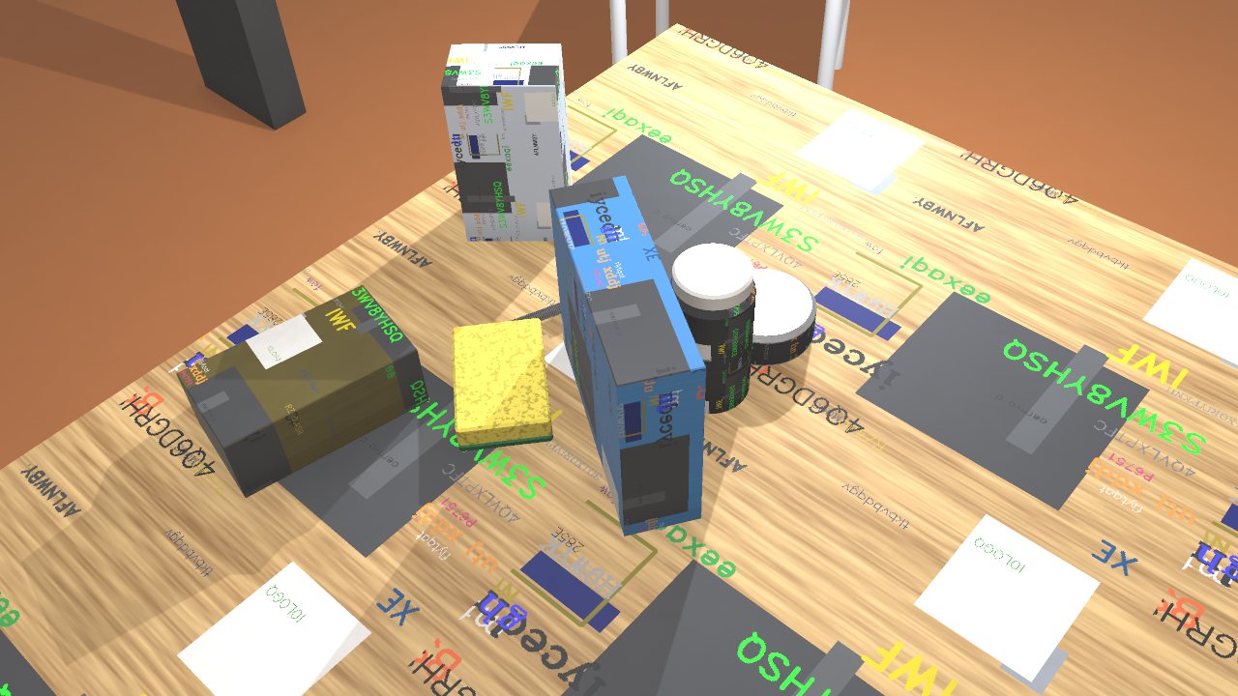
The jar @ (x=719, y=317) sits 81.9 cm from the camera.
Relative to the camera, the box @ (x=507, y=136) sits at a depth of 96.2 cm.
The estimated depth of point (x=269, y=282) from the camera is 208.2 cm.
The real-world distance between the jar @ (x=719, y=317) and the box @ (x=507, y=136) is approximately 26.7 cm.
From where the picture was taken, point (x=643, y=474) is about 77.9 cm away.
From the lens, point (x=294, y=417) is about 84.1 cm away.
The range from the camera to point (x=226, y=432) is 82.6 cm.
